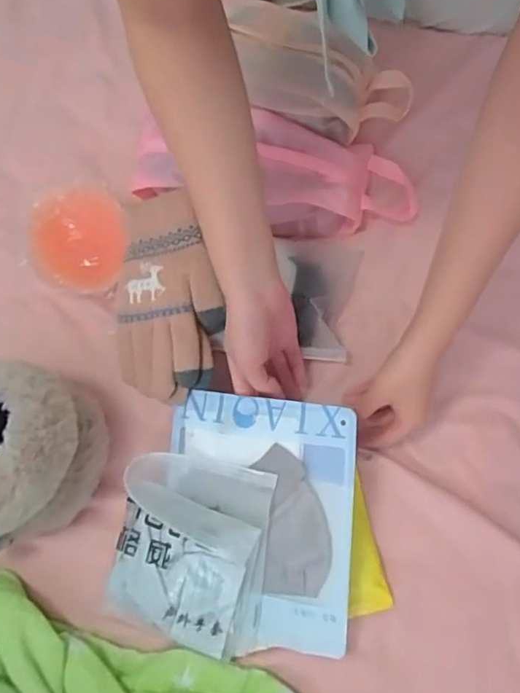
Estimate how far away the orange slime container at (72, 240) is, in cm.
57.6
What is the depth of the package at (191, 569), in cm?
46.8
